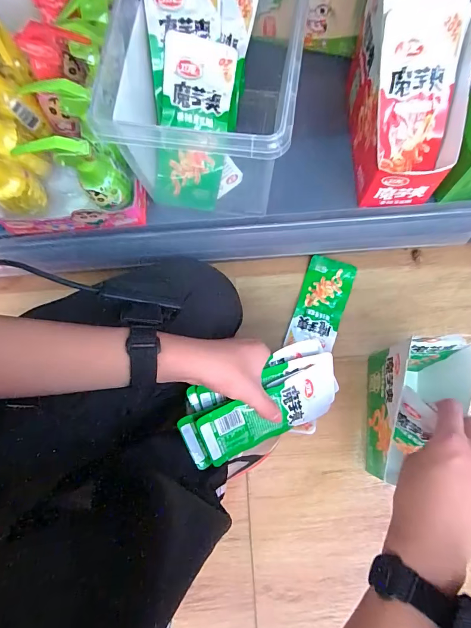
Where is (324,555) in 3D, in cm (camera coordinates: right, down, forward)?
(11.8, 32.2, 41.3)

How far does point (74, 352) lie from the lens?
282mm

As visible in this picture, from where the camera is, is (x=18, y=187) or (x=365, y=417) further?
(x=365, y=417)

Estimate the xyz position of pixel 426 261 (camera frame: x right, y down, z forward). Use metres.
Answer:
(0.289, -0.075, 0.522)

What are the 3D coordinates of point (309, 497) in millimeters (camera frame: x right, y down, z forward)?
(102, 254, 438)

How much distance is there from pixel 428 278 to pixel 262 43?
379 mm

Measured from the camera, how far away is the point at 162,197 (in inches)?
16.05

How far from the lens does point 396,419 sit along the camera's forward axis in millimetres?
373

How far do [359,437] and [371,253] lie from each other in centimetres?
27.6

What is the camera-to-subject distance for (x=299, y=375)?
37.0 centimetres

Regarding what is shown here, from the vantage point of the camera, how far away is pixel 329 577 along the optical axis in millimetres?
403

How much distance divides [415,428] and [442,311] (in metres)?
0.220

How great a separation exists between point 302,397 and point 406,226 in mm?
226

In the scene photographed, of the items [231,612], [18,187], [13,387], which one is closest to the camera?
[13,387]

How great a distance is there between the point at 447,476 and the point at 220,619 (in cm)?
36.1

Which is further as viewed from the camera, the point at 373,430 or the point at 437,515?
the point at 373,430

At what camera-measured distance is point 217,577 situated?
416mm

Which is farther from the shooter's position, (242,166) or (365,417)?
(365,417)

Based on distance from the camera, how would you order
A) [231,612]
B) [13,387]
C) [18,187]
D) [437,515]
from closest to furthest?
[437,515] → [13,387] → [18,187] → [231,612]

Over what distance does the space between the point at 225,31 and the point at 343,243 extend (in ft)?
0.777

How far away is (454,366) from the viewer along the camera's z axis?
1.458 ft

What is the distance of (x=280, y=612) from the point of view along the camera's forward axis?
396 millimetres

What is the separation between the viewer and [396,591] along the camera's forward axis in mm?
213
